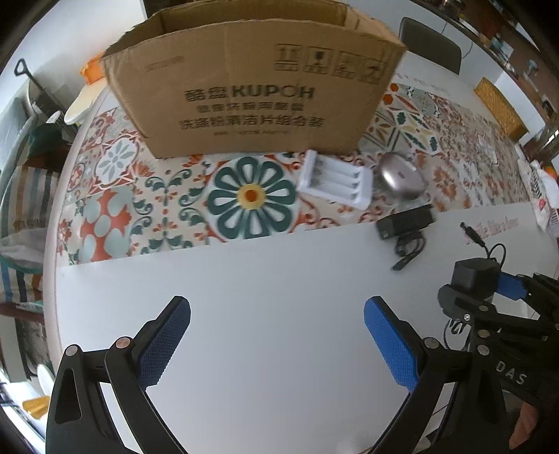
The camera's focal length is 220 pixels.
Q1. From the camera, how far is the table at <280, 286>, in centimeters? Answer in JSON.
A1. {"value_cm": 18.4}

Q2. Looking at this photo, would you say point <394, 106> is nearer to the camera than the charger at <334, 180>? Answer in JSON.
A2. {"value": false}

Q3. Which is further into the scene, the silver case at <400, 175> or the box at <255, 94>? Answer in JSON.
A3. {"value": "silver case"}

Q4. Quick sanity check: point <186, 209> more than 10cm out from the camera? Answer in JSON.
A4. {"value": true}

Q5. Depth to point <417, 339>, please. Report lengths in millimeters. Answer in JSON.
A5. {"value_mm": 65}

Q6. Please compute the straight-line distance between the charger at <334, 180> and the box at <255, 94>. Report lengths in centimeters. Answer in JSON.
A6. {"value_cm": 11.5}

